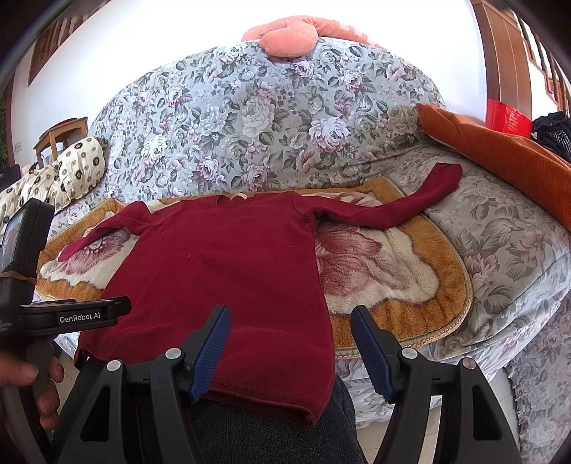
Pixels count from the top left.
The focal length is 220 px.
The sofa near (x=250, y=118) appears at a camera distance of 602 millimeters.
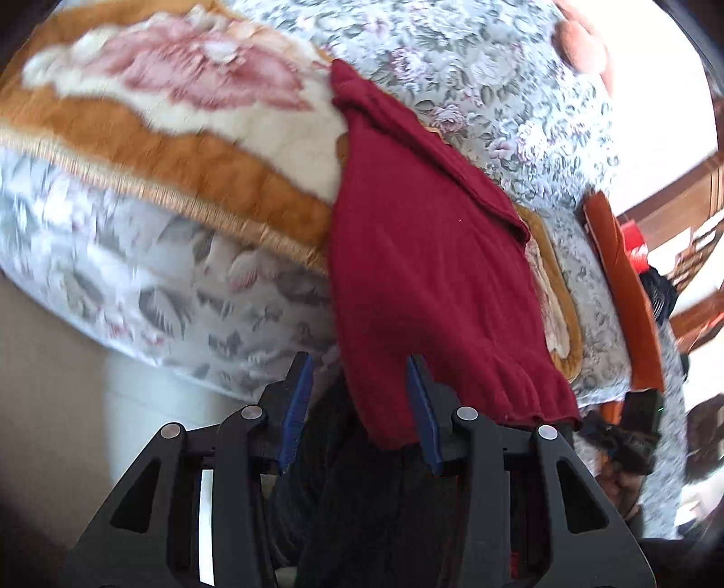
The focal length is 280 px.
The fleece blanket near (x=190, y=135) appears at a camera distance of 143 millimeters.
